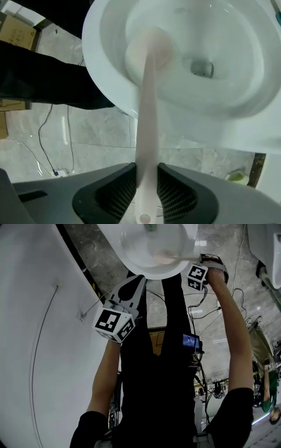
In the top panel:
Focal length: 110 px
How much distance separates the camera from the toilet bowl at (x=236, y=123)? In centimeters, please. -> 11.2 centimeters.
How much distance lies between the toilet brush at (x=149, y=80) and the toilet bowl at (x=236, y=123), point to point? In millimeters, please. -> 136 millimeters.
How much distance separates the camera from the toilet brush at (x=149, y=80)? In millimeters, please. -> 136 millimeters.
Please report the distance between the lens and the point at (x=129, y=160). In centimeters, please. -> 57.1 centimeters.
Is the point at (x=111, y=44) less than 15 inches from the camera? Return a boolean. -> True
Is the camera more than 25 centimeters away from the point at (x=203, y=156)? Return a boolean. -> True
